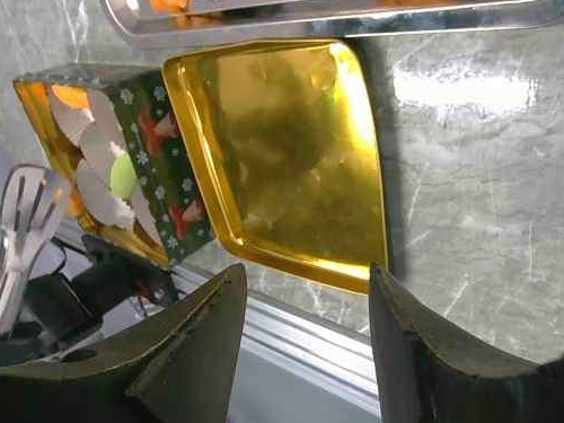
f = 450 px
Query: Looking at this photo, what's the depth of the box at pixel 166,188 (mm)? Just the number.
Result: 384
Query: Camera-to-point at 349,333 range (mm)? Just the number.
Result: 375
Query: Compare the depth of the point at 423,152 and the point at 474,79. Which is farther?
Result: point at 423,152
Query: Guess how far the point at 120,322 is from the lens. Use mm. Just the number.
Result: 769
